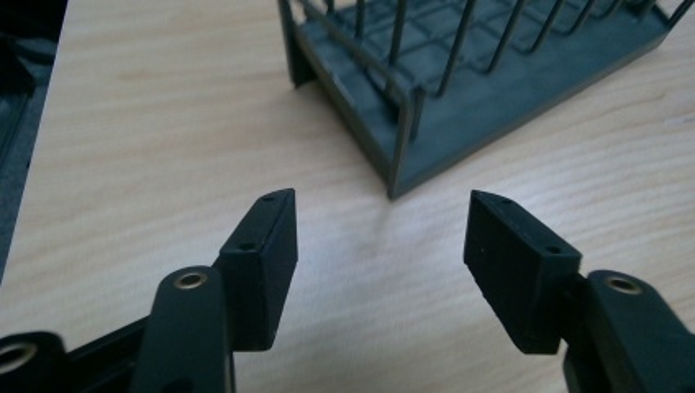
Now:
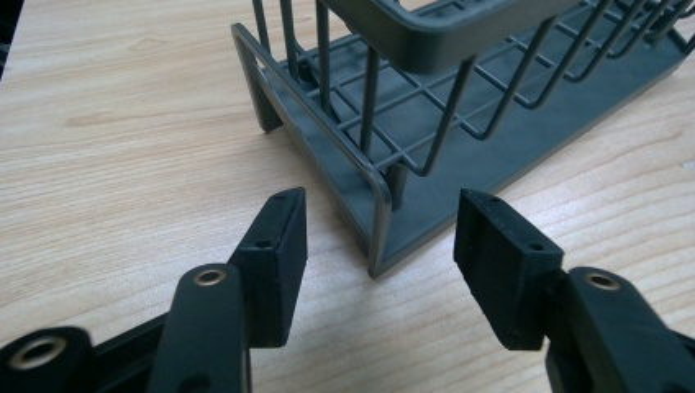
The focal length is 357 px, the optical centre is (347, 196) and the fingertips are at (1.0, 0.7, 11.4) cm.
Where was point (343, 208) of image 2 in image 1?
[367, 140]
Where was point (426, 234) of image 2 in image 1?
[440, 164]
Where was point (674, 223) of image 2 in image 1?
[654, 165]
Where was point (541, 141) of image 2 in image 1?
[537, 95]
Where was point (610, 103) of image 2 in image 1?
[599, 67]
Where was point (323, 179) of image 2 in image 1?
[347, 121]
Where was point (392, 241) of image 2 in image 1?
[409, 166]
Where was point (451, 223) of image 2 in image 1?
[462, 158]
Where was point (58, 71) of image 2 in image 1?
[109, 35]
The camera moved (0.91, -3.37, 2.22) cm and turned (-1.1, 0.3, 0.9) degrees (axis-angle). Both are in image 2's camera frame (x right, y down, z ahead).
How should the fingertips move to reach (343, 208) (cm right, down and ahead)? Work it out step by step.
Same point in image 1: (367, 140)
Lens distortion: small
With the camera's turn undone = (367, 140) rotated by (1.1, -0.3, -0.9) degrees = (364, 133)
Shift in y = 133 - 208 = -75 px
Pixels from centre = 133 - 196 = -63 px
Depth = (focal length · move down - pixels from centre · move ahead) / shift = (357 · (-3.37) - (-63) · 2.22) / (-75) = (-1203.09 - (-139.86)) / (-75) = -1063.23 / (-75) = 14.2 cm
Right of the camera = (x - centre x) · depth / focal length = (343 - 347) · 14.2 / 357 = -0.2 cm
Down from the camera = (y - centre y) · depth / focal length = (208 - 196) · 14.2 / 357 = 0.5 cm
Offset = (right, down, depth) - fingertips = (-0.2, 0.5, 14.2) - (1.0, 0.7, 11.4) = (-1.2, -0.2, 2.8) cm
Is that point where the fingertips would close? no
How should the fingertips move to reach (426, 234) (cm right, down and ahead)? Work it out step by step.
Same point in image 1: (440, 164)
Lens distortion: small
With the camera's turn undone = (440, 164) rotated by (1.1, -0.3, -0.9) degrees = (438, 156)
Shift in y = 156 - 234 = -78 px
Pixels from centre = 156 - 196 = -40 px
Depth = (focal length · move down - pixels from centre · move ahead) / shift = (357 · (-3.37) - (-40) · 2.22) / (-78) = (-1203.09 - (-88.8)) / (-78) = -1114.29 / (-78) = 14.3 cm
Right of the camera = (x - centre x) · depth / focal length = (426 - 347) · 14.3 / 357 = 3.2 cm
Down from the camera = (y - centre y) · depth / focal length = (234 - 196) · 14.3 / 357 = 1.5 cm
Offset = (right, down, depth) - fingertips = (3.2, 1.5, 14.3) - (1.0, 0.7, 11.4) = (2.2, 0.8, 2.9) cm
Is that point where the fingertips would close? no
